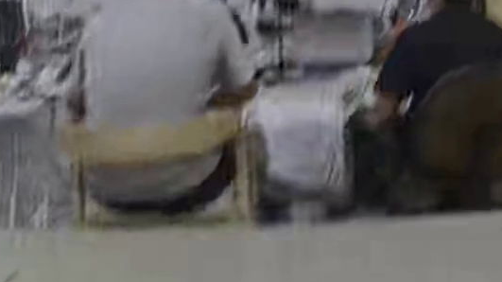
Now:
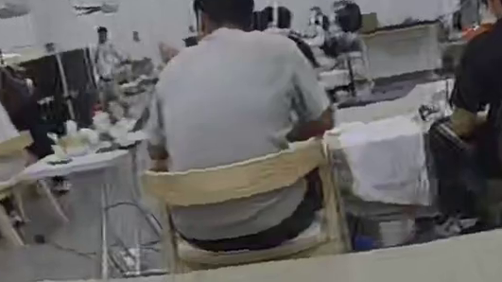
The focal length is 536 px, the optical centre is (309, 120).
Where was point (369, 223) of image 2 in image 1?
[280, 202]
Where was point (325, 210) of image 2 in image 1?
[237, 183]
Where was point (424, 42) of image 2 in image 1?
[358, 32]
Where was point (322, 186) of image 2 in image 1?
[237, 159]
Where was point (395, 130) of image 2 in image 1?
[316, 112]
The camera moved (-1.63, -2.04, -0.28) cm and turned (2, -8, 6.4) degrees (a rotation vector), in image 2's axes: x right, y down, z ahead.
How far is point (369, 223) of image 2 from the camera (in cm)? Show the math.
In image 1: (280, 202)
Lens distortion: small
Corrected for the turn = (280, 202) rotated by (-2, 8, -6.4) degrees = (365, 220)
Shift in x = 365 - 369 = -4 px, too small to triangulate
Estimated depth ~ 227.5 cm
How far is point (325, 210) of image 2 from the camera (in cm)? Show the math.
In image 1: (237, 183)
Lens distortion: small
Corrected for the turn = (237, 183) rotated by (-2, 8, -6.4) degrees = (320, 205)
Shift in x = 320 - 325 = -5 px, too small to triangulate
Estimated depth ~ 157.6 cm
